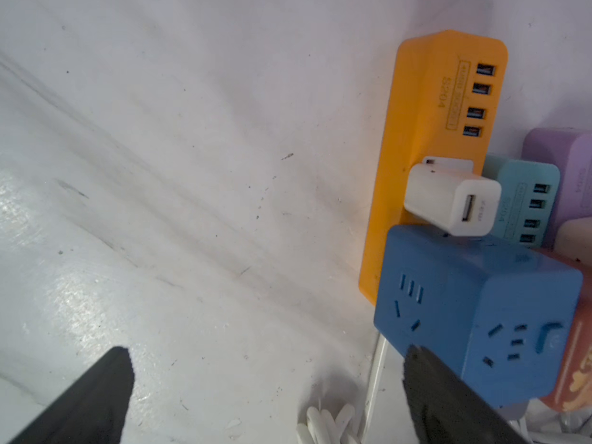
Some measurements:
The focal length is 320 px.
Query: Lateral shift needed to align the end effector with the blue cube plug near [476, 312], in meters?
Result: right by 0.078 meters
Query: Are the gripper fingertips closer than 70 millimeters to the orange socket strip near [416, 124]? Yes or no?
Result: no
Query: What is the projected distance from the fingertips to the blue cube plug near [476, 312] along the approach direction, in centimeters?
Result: 2.8 centimeters
